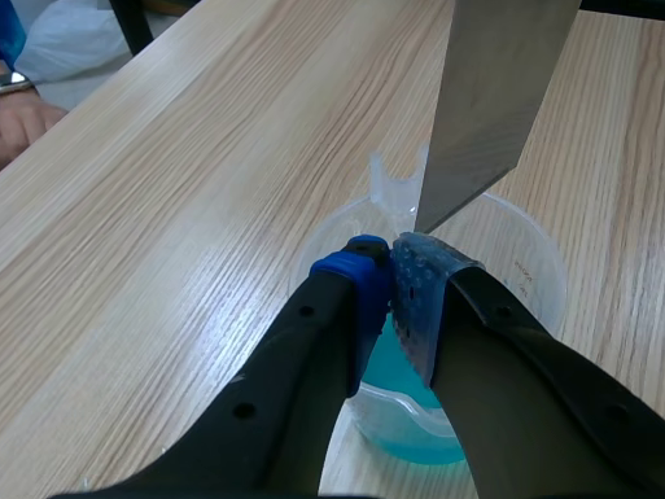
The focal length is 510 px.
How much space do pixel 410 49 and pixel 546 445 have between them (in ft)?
1.303

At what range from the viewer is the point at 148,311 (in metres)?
0.285

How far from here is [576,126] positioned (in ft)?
1.119

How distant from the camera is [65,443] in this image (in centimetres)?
24.5

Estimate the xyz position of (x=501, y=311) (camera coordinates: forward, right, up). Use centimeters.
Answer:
(9.0, 3.0, -1.1)

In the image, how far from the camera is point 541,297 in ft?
0.582

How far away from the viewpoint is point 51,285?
11.94 inches

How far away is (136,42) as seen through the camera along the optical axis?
1.318 metres

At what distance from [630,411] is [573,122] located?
0.325 meters

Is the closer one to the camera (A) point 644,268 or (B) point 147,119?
(A) point 644,268

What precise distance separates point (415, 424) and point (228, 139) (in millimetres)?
265

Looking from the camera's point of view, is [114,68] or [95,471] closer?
[95,471]

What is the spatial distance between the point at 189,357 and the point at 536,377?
22.1cm

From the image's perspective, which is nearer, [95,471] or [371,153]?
[95,471]

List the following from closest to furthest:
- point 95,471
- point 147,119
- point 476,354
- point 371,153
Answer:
point 476,354, point 95,471, point 371,153, point 147,119

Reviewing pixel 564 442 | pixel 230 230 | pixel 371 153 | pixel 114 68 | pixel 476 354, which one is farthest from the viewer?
pixel 114 68

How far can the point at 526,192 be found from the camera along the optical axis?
0.309 meters

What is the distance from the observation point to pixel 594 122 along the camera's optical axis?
1.123 ft

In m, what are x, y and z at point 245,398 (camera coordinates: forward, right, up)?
(0.071, -0.012, -0.020)

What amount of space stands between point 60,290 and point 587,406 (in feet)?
0.992

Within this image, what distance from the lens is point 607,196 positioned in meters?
0.302

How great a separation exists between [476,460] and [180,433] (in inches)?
7.23

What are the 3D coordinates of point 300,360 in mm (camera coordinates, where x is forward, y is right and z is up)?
(79, -5, -17)
